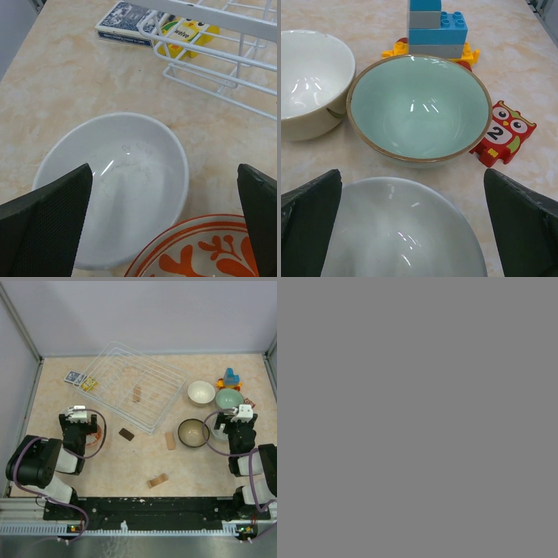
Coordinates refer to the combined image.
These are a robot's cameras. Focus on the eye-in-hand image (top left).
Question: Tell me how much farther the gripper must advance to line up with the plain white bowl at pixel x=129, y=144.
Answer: Roughly 5.0 cm

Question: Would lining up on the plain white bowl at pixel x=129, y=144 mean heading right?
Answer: No

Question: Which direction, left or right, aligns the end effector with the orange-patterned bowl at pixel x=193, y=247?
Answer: Right

